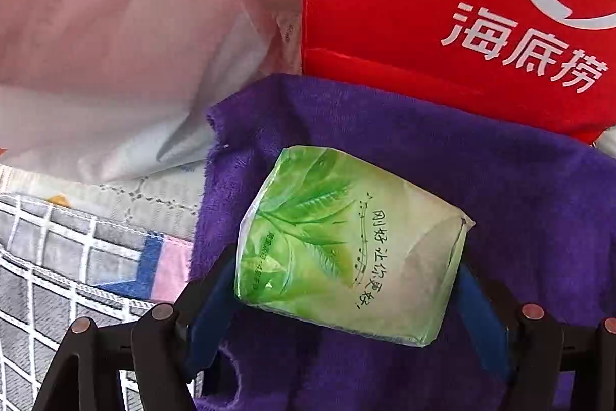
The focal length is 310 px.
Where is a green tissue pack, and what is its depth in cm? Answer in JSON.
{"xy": [344, 245], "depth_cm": 9.2}
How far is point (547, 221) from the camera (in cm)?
17.8
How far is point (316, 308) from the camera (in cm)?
8.6
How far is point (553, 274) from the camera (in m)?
0.163
